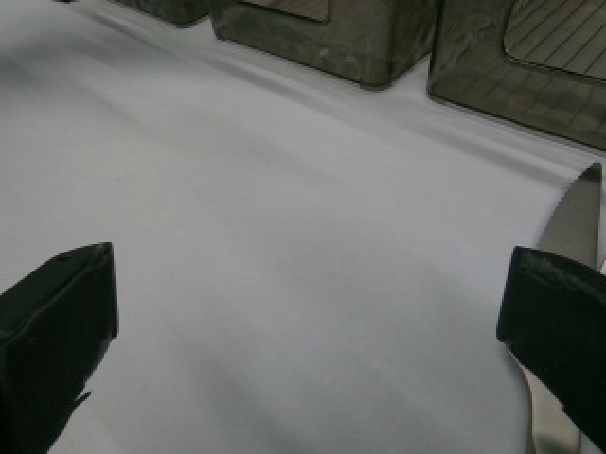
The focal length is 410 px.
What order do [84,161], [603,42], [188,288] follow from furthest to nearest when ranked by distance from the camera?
1. [603,42]
2. [84,161]
3. [188,288]

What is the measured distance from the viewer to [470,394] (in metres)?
0.13

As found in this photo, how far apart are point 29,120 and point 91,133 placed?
0.06 metres

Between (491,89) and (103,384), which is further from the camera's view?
(491,89)

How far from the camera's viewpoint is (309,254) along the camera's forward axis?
6.43 inches

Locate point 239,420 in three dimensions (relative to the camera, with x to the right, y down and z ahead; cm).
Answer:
(-2.0, 5.9, 12.4)

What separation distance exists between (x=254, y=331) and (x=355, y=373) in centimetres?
3.6

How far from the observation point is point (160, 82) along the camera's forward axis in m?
0.26

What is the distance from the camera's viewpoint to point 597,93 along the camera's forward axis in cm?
17.6

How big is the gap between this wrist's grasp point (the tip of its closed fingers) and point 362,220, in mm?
66

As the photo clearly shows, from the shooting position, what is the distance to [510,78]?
0.636ft

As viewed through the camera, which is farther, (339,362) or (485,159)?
(485,159)

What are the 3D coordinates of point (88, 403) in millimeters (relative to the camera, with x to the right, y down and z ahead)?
(-71, 59, 130)

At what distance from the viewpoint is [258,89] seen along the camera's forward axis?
0.809 ft

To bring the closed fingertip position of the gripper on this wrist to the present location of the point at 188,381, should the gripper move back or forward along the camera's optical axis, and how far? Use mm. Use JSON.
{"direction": "forward", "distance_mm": 20}

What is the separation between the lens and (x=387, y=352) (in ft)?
0.45

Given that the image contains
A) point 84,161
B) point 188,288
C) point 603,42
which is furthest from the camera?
point 603,42

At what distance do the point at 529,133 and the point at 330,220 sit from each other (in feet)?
0.35

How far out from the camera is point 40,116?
252 millimetres

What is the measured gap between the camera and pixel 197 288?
157mm

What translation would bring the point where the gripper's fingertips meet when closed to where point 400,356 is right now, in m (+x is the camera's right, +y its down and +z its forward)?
(0.033, 0.035, 0.022)

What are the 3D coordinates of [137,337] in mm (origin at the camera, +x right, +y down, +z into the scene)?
(-60, 40, 144)

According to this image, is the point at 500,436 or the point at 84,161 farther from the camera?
the point at 84,161

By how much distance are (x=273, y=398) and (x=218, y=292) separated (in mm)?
45

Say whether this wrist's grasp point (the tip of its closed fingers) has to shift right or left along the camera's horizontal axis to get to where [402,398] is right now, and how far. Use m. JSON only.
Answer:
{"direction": "right", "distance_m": 0.031}

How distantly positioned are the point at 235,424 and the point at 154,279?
0.07 m

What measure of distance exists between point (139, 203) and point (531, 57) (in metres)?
0.19
